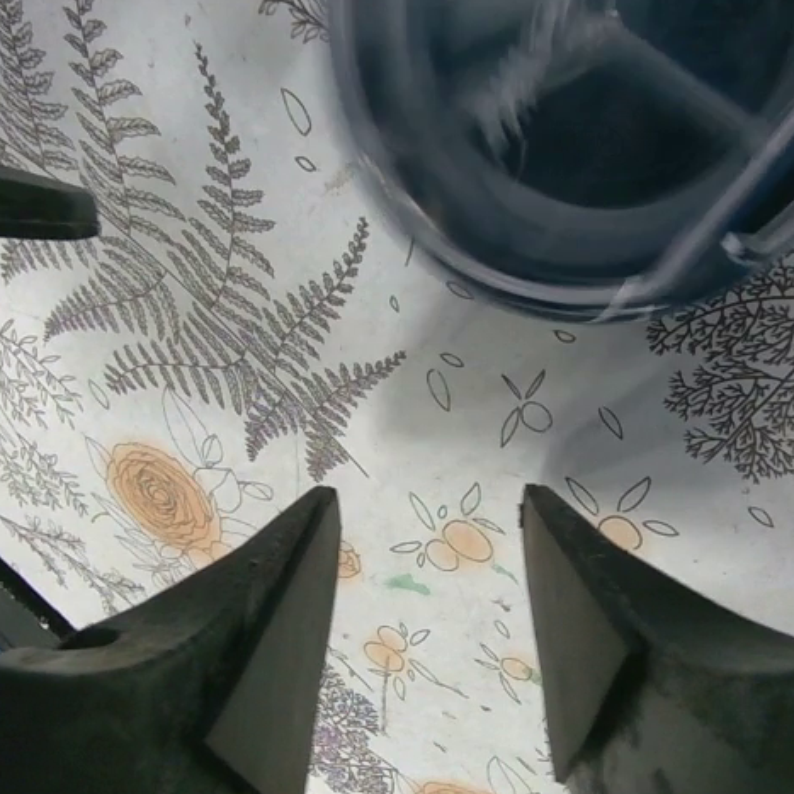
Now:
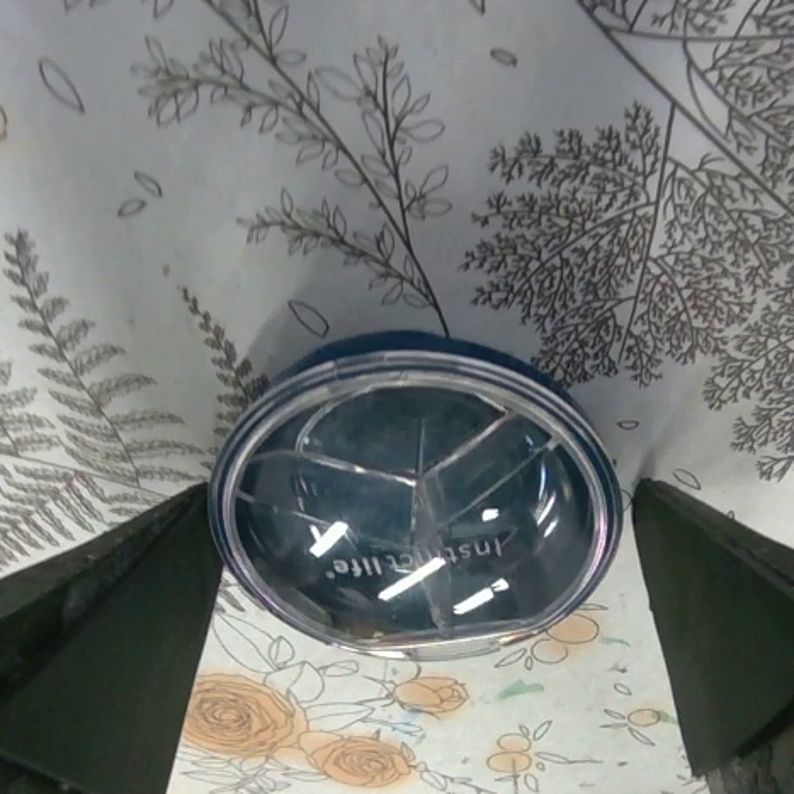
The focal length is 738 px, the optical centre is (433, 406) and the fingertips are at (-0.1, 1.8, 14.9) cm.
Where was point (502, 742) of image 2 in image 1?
[381, 632]
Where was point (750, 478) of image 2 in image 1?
[676, 447]
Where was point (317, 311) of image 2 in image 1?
[305, 110]
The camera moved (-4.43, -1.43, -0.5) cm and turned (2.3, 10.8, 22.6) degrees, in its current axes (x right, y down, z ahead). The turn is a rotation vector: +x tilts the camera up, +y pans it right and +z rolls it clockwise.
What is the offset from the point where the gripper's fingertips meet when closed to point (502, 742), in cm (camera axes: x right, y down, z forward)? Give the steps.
Match in image 1: (381, 632)
Lens distortion: small
Corrected for the turn = (381, 632) rotated by (-2.3, -10.8, -22.6) degrees = (341, 699)
Disparity in x = 341 - 502 = -161 px
Pixels from centre = 341 - 433 = -92 px
Depth = (focal length * move right - pixels from centre * move ahead) / disparity = (738 * (-4.43) - (-92) * (-0.5)) / (-161) = (-3269.34 - 46) / (-161) = -3315.34 / (-161) = 20.6 cm
Right of the camera = (x - centre x) * depth / focal length = (502 - 433) * 20.6 / 738 = 1.9 cm
Down from the camera = (y - centre y) * depth / focal length = (742 - 406) * 20.6 / 738 = 9.4 cm
Offset = (right, down, depth) - fingertips = (1.9, 9.4, 20.6) - (-0.1, 1.8, 14.9) = (2.0, 7.6, 5.7) cm
Would closing now pinch that exact spot? no
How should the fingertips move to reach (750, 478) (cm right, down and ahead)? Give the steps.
Match in image 1: (676, 447)
Lens distortion: small
Corrected for the turn = (676, 447) rotated by (-2.3, -10.8, -22.6) degrees = (535, 408)
Disparity in x = 535 - 750 = -215 px
Pixels from centre = 535 - 433 = 102 px
Depth = (focal length * move right - pixels from centre * move ahead) / disparity = (738 * (-4.43) - 102 * (-0.5)) / (-215) = (-3269.34 - (-51)) / (-215) = -3218.34 / (-215) = 15.0 cm
Right of the camera = (x - centre x) * depth / focal length = (750 - 433) * 15.0 / 738 = 6.4 cm
Down from the camera = (y - centre y) * depth / focal length = (478 - 406) * 15.0 / 738 = 1.5 cm
Offset = (right, down, depth) - fingertips = (6.4, 1.5, 15.0) - (-0.1, 1.8, 14.9) = (6.5, -0.3, 0.1) cm
Would closing now pinch that exact spot? no
